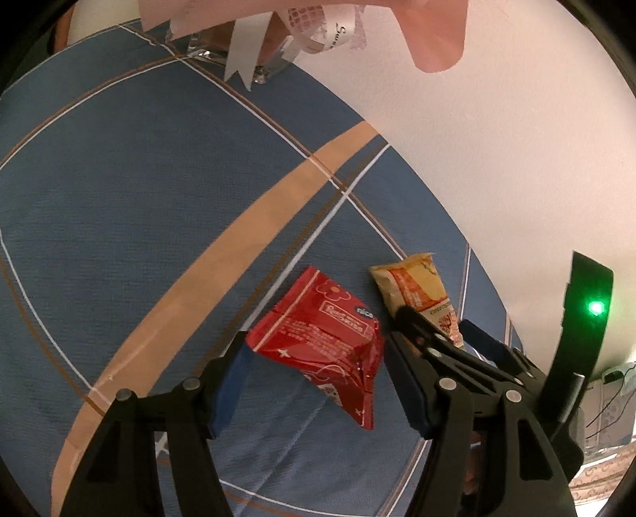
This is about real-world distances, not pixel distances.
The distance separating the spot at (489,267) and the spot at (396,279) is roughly 300 millimeters.
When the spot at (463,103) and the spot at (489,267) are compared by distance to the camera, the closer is the spot at (463,103).
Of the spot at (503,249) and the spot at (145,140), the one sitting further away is the spot at (503,249).
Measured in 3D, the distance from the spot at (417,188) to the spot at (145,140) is 305 millimeters.
